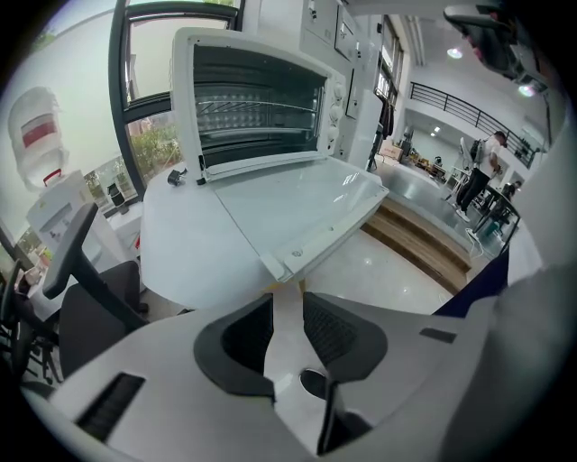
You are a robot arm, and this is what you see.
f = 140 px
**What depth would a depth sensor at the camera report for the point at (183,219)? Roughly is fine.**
0.17 m.

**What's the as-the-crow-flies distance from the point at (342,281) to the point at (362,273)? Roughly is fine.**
0.19 m.

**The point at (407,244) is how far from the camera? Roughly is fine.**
1.00 m.

